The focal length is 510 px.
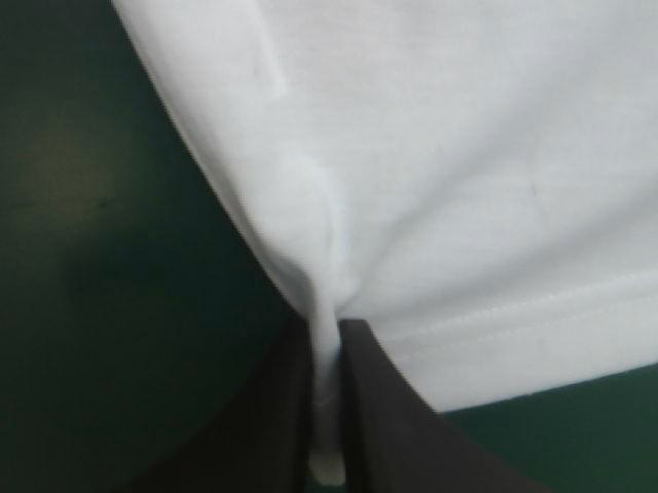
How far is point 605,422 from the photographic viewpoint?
13.7 cm

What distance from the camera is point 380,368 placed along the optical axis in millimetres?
92

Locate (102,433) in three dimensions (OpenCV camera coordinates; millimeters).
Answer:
(-54, 52, 126)

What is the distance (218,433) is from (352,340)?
0.123ft

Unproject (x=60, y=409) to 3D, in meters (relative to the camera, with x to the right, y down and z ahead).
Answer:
(-0.063, 0.045, 0.123)

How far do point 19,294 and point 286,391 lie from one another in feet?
0.224

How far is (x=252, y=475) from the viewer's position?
61 mm

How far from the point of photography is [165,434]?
127 mm

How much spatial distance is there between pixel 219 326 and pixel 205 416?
2.5cm

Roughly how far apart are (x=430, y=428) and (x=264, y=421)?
24 millimetres

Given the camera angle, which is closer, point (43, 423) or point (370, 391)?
point (370, 391)

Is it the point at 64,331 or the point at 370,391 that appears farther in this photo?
the point at 64,331

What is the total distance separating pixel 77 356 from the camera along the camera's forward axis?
11.9 cm

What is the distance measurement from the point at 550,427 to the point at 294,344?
0.266ft

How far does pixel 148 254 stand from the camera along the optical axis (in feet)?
0.368

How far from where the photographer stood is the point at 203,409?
0.411 feet

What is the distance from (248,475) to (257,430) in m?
0.012

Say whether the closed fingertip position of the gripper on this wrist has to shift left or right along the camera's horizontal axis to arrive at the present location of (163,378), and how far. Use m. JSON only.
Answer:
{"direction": "left", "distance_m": 0.040}

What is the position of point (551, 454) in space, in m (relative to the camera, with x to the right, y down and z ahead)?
(0.061, 0.063, 0.139)

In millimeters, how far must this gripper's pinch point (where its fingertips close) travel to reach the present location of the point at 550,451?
69

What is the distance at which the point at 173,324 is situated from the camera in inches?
4.62

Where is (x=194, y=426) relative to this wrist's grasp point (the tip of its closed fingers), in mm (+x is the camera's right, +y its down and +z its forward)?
(-34, 19, 6)

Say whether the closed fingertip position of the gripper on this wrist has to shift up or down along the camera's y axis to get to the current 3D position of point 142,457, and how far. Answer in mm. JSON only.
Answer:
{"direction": "down", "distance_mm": 28}

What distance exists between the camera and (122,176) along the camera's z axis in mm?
107
